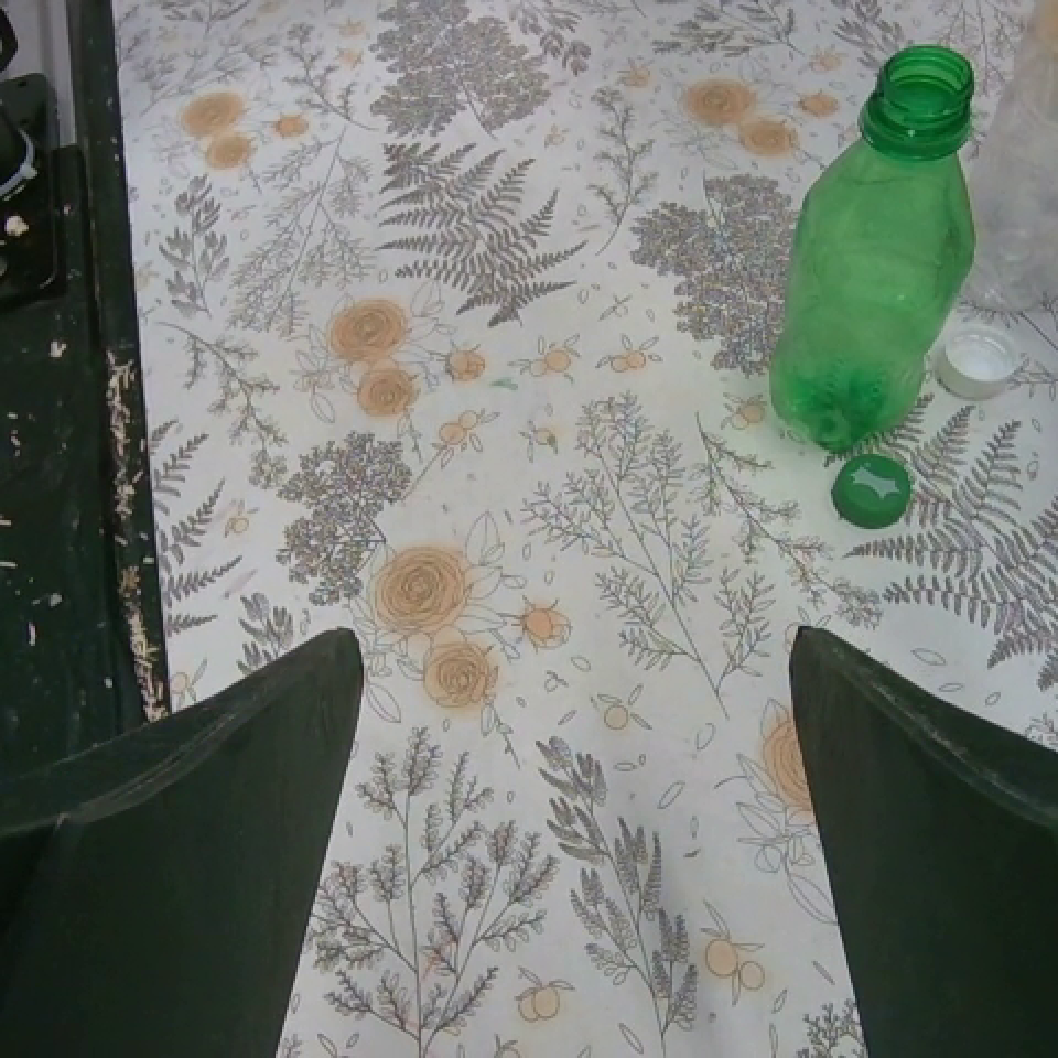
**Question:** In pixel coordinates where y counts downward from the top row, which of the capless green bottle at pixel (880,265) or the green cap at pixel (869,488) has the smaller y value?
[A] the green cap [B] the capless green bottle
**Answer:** [B] the capless green bottle

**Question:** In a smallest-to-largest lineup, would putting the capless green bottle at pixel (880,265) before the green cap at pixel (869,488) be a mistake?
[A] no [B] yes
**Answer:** [B] yes

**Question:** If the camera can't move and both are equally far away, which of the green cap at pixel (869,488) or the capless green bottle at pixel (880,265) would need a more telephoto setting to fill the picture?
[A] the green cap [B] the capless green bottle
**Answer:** [A] the green cap

